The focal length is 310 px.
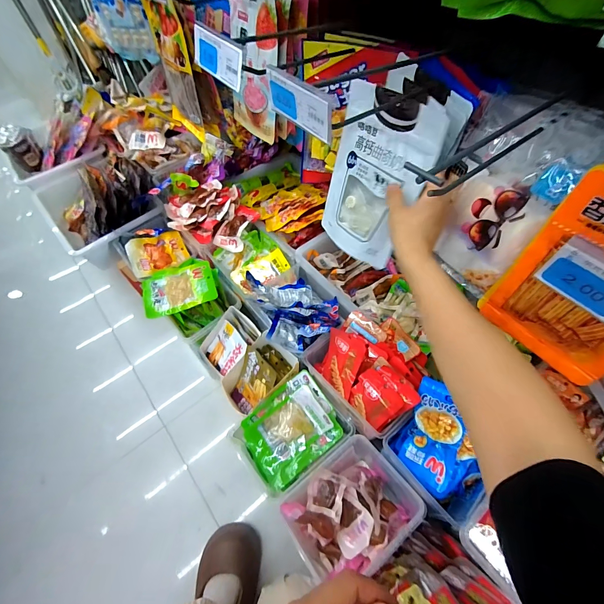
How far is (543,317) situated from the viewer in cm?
40.2

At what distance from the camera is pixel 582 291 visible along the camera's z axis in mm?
198

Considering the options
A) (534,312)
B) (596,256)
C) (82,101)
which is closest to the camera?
(596,256)

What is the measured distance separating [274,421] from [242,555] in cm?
27.5

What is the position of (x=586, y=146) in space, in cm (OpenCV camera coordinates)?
(31.0, -16.9, 33.8)

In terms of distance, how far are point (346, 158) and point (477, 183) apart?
0.194 meters

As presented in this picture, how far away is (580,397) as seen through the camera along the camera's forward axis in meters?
0.565

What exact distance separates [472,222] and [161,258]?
2.259 feet

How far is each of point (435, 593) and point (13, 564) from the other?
2.676 ft

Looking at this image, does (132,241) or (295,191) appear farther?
(295,191)

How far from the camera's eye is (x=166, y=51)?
62.3 centimetres

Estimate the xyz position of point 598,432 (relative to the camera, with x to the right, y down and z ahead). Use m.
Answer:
(0.489, 0.215, 0.512)

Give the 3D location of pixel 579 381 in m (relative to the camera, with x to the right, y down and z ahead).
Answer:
(0.371, 0.107, 0.416)

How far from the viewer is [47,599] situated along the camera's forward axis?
0.614 meters

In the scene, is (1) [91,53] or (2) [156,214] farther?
(1) [91,53]

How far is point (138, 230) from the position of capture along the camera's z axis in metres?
0.840

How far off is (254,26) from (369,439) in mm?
742

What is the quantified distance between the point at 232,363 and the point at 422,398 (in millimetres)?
392

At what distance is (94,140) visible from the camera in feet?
3.256

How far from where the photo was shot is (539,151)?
0.366 m

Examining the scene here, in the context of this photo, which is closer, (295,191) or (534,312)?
(534,312)

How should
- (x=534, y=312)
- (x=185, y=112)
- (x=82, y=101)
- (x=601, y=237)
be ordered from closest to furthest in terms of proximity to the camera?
(x=601, y=237), (x=534, y=312), (x=185, y=112), (x=82, y=101)

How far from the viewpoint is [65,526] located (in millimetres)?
685
